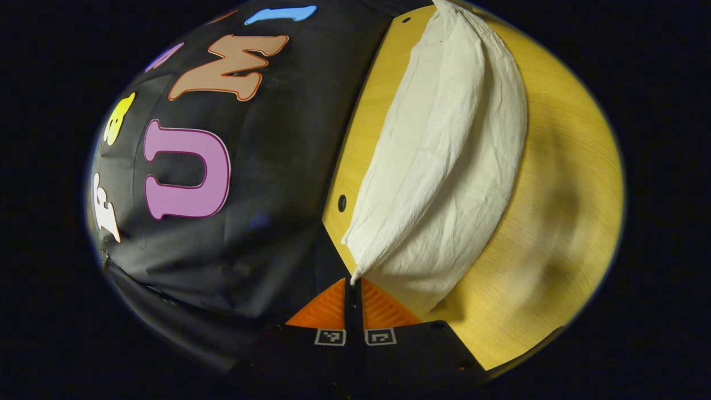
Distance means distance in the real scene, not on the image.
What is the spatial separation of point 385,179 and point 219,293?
27.57 inches

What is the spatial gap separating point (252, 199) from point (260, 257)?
225 mm

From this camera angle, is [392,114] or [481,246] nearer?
[481,246]

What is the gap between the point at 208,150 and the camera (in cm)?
33.6

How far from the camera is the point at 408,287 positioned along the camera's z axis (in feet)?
0.510

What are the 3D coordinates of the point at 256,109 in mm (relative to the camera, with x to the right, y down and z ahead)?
(-264, -275, 375)

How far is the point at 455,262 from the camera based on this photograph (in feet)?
0.524

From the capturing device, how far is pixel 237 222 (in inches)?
17.56

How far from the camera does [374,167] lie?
0.400 m

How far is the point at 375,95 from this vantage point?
1.455ft

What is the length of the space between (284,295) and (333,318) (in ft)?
2.177

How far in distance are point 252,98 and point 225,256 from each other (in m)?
0.539

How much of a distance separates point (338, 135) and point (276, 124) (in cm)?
20.1

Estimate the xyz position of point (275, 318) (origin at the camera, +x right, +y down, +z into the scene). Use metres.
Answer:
(-0.339, 0.567, 0.555)

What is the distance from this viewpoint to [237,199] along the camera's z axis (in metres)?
0.431

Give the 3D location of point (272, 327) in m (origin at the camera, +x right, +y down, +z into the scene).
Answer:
(-0.039, 0.069, 0.058)

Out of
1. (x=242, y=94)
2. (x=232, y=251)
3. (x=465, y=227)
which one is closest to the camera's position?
(x=465, y=227)

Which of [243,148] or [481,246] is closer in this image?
[481,246]

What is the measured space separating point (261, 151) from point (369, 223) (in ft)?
1.167

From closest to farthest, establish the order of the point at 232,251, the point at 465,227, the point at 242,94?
the point at 465,227
the point at 242,94
the point at 232,251

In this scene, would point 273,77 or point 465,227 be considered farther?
point 273,77

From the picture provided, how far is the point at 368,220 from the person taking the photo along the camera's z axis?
404mm

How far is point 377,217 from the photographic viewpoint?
375 mm
